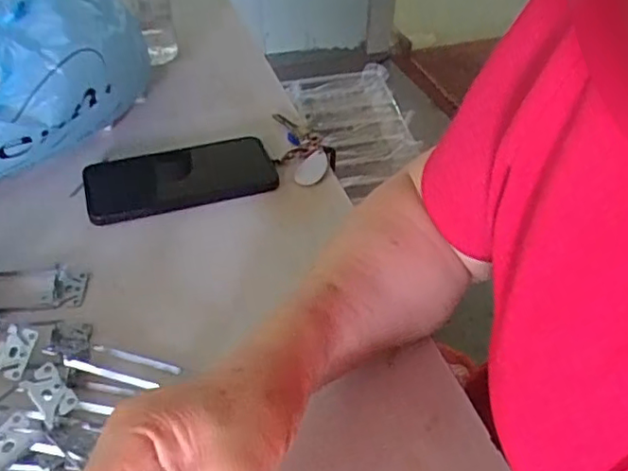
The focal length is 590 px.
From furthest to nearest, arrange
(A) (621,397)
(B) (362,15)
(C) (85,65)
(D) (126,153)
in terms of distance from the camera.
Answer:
(B) (362,15), (D) (126,153), (C) (85,65), (A) (621,397)

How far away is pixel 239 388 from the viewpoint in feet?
0.892

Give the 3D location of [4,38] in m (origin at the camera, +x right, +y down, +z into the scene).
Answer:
(-0.245, -0.156, 0.469)

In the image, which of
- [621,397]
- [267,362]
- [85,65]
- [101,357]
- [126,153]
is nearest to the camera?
[621,397]

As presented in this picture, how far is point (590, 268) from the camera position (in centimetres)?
25.3

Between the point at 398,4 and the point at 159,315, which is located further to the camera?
the point at 398,4

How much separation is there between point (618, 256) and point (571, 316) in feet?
0.106

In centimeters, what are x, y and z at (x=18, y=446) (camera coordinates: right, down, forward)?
(-16.4, 11.7, 32.8)

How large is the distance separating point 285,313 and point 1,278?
25.6 cm

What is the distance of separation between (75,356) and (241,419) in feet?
0.582

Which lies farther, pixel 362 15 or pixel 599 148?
pixel 362 15

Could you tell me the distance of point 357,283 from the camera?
14.47 inches

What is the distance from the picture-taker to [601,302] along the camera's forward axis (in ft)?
0.822

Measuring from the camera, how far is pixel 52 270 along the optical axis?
0.465 metres

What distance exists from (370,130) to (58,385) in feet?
2.735

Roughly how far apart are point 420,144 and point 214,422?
784 millimetres

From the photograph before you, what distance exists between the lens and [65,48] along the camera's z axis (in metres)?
0.463

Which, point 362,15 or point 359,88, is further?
point 362,15

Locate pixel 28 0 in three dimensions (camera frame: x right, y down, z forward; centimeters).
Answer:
(-23.4, -19.3, 48.6)

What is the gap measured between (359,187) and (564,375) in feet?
2.401

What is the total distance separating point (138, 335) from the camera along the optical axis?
1.390 feet

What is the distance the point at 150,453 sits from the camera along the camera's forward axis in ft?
0.800

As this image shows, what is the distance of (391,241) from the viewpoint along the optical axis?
0.399 m
